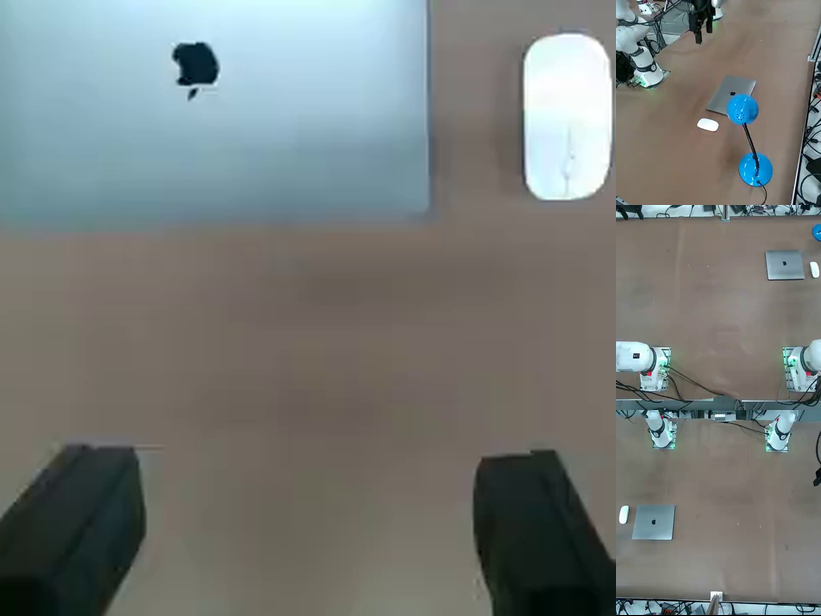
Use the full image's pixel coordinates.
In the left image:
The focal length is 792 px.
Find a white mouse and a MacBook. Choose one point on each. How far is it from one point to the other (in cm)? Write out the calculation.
White mouse: at (566, 116), depth ~ 52.6 cm
MacBook: at (194, 62), depth ~ 52.0 cm
Offset across the image ~ 24.9 cm
Depth offset = 52.6 - 52.0 = 0.6 cm
Total distance = sqrt(offset across the image**2 + depth offset**2) = sqrt(24.9**2 + 0.6**2) = 24.9 cm
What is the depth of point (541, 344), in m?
0.584
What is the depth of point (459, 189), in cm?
55.2
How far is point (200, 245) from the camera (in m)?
0.561
